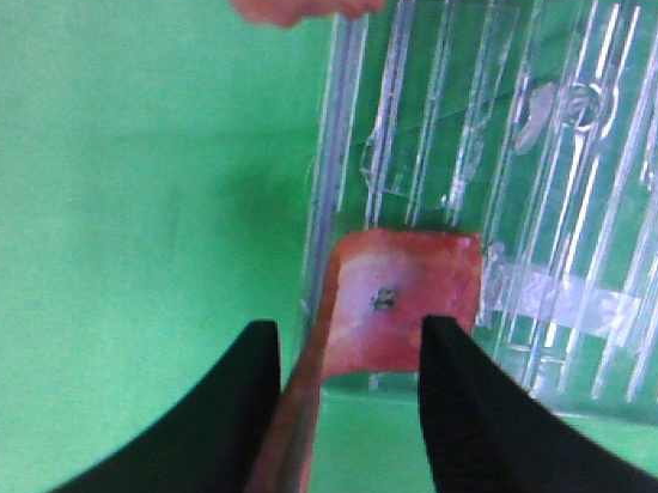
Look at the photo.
**Question:** Say which is more distant from the camera: pixel 181,442 or pixel 341,224.
a. pixel 181,442
b. pixel 341,224
**Answer:** b.

**Question:** Range to the bacon strip near 403,305?
a. 285 mm
b. 95 mm
c. 494 mm
d. 164 mm
**Answer:** d.

**Question:** For this image, determine the depth of pixel 223,424.
a. 82 mm
b. 46 mm
**Answer:** a.

**Question:** How far is pixel 359,360 from where the picture was taken?
a. 170 mm
b. 107 mm
c. 270 mm
**Answer:** a.

